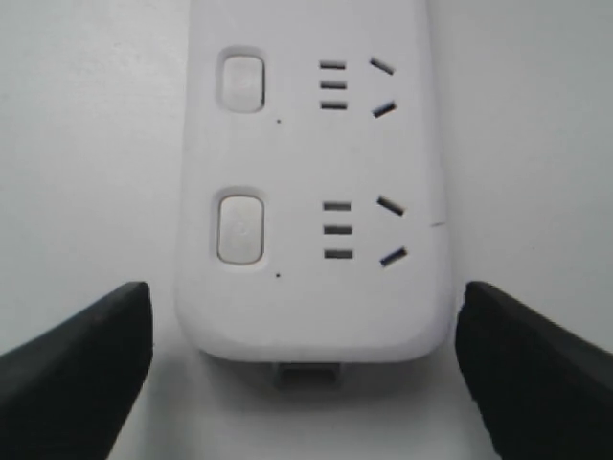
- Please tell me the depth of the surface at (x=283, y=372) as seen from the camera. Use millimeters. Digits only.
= 139
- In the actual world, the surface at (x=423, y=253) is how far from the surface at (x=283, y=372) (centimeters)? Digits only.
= 5.4
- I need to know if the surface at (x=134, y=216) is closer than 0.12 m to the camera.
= no
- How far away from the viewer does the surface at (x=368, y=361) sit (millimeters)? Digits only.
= 116
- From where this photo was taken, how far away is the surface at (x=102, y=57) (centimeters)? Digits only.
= 16.4
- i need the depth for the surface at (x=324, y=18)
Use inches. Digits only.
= 5.6
